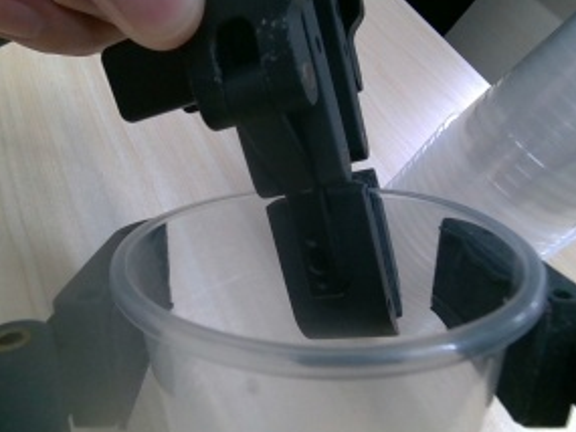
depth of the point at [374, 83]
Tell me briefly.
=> It's about 40.5 centimetres away.
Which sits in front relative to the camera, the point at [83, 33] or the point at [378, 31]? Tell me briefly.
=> The nearer one is the point at [83, 33].
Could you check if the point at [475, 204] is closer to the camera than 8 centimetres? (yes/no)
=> no
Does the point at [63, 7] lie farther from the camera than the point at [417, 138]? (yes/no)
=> no
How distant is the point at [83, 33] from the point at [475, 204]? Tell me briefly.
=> Approximately 14.3 centimetres.
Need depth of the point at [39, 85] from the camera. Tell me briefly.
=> I'd say 23.2 centimetres.
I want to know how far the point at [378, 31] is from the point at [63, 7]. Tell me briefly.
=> I get 44.8 centimetres.
